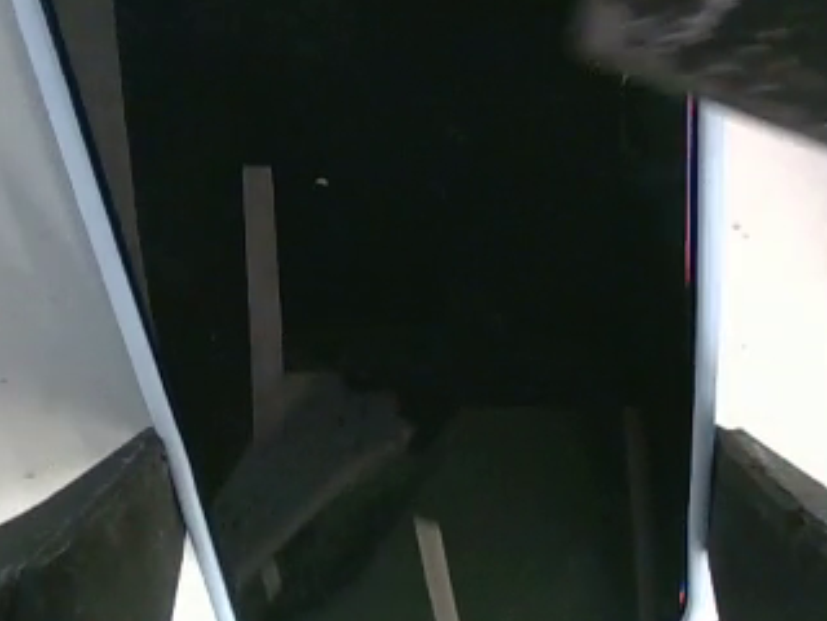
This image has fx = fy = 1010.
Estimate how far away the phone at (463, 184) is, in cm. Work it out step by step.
Physical size: about 6.6 cm
Opposite edges: (136, 192), (699, 179)
Size in the image = sqrt((699 - 136)^2 + (192 - 179)^2) = 563 px
Distance from the camera = focal length * physical size / size in the image = 1010 * 6.6 / 563 = 11.8 cm
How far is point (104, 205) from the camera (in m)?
0.118
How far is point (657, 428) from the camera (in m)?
0.137
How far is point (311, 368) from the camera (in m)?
0.129
